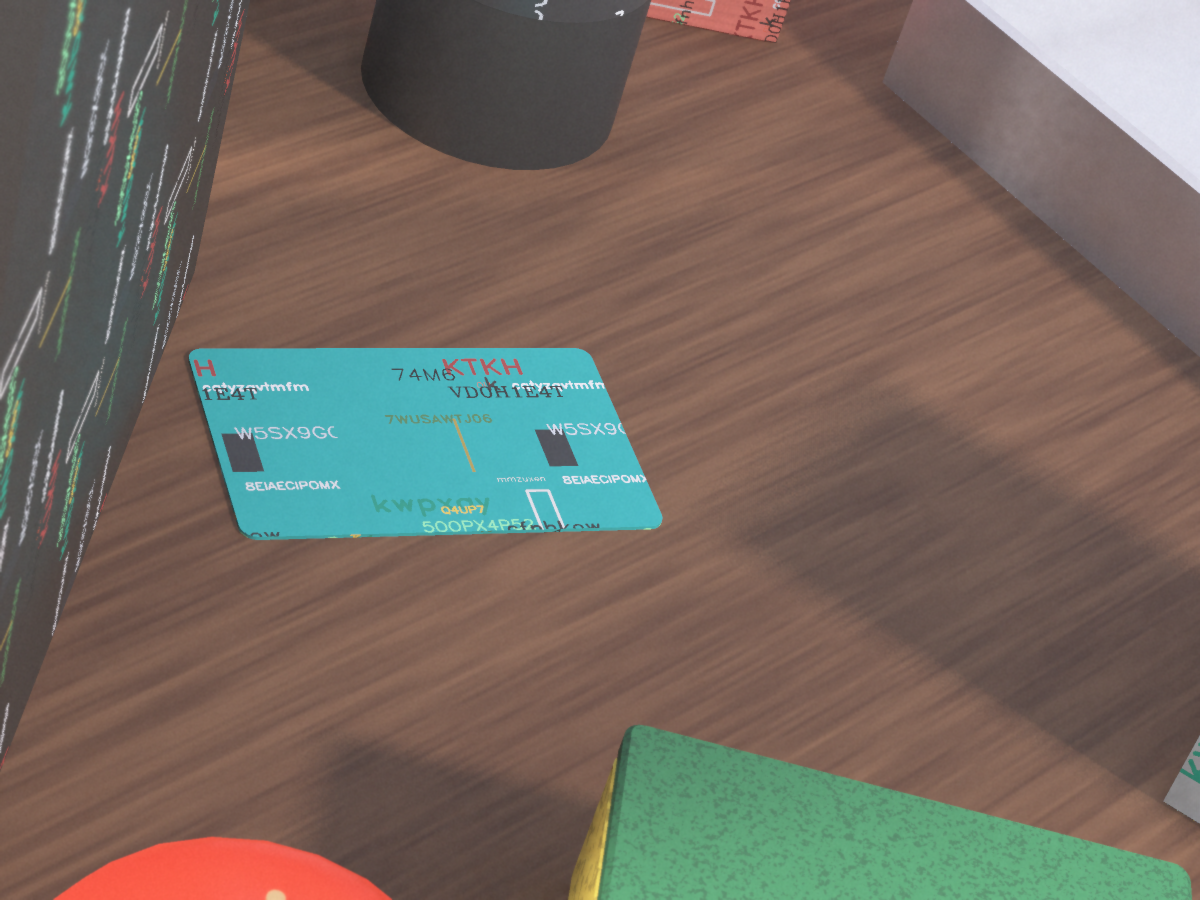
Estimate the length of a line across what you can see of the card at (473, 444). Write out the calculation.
Physical size ≈ 8.6 cm
Endpoints: (213, 444), (630, 444)
Apparent size = 630 - 213 = 417 px
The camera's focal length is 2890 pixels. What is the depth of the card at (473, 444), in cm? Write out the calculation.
Depth = focal length * physical size / apparent size = 2890 * 8.6 / 417 = 59.6 cm
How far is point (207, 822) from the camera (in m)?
0.484
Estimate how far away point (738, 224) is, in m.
0.656
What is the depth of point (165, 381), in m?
0.566
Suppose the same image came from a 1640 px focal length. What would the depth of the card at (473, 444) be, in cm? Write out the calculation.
Depth = focal length * physical size / apparent size = 1640 * 8.6 / 417 = 33.8 cm
